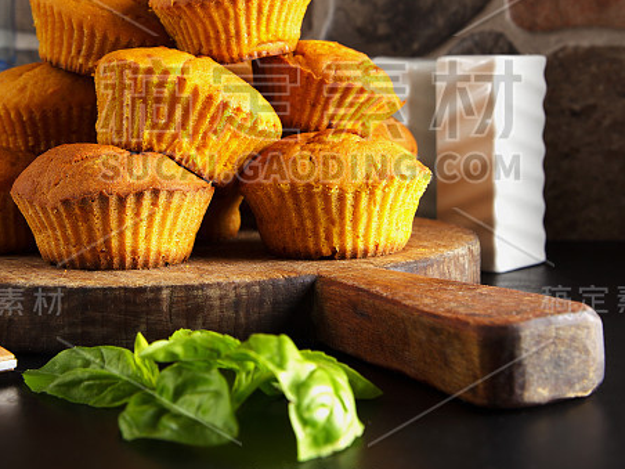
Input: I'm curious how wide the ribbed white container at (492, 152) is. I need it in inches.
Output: 1.9 inches.
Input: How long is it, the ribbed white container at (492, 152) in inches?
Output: 3.9 inches.
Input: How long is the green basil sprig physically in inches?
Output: 4.3 inches.
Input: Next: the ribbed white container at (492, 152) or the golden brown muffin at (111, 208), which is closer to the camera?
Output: The golden brown muffin.
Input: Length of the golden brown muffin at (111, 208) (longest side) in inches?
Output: 2.8 inches.
